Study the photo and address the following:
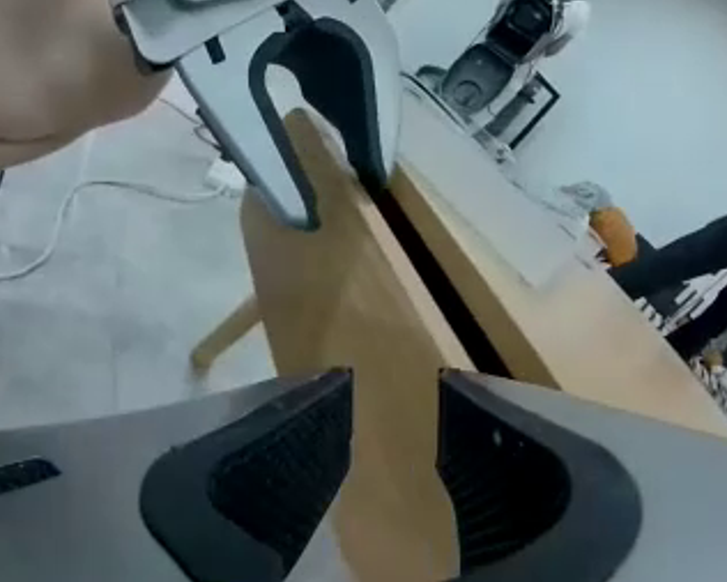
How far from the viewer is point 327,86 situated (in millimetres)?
176

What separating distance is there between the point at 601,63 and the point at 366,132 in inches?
118.52

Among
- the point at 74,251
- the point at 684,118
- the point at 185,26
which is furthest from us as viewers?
the point at 684,118

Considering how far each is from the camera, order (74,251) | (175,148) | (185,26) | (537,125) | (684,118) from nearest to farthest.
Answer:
(185,26) < (74,251) < (175,148) < (684,118) < (537,125)

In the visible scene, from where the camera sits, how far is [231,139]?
14.3 cm

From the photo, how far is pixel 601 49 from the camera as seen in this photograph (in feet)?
6.255

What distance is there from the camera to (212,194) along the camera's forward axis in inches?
29.39

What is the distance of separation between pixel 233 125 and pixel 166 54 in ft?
0.139

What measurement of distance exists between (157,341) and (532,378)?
1.740 ft

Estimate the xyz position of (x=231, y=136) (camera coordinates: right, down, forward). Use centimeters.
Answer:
(-6.2, -6.7, 14.3)

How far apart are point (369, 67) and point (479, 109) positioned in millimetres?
1899

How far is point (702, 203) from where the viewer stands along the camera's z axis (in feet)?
5.140

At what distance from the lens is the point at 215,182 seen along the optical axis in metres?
0.763

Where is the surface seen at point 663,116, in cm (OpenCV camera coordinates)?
(207.2, -108.9, 167.2)

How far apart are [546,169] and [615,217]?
33.23 inches

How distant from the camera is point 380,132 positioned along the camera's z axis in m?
0.162

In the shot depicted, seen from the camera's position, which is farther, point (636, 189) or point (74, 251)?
point (636, 189)

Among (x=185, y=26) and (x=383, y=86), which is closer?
(x=185, y=26)

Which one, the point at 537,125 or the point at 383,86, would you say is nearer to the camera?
the point at 383,86

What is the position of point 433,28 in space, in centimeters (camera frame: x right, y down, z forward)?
(57.4, -217.4, 232.1)

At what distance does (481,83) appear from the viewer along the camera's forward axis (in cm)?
159.8

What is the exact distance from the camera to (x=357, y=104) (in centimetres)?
16.0

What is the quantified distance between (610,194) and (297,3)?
2615mm
